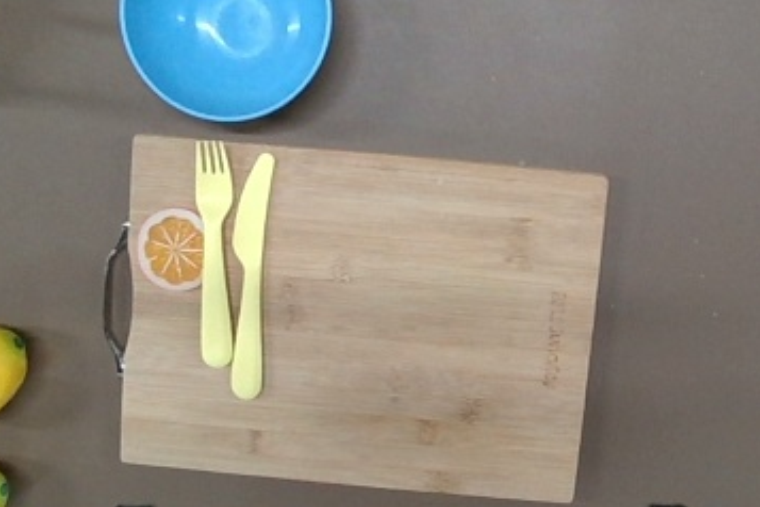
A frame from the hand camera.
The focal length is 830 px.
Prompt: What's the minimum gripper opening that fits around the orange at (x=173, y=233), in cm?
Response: ~4.6 cm

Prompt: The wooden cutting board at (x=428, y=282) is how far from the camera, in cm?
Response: ~57.4 cm

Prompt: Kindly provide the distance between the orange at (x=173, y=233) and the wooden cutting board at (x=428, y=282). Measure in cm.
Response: ~17.9 cm

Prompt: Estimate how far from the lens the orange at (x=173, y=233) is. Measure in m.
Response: ~0.567 m

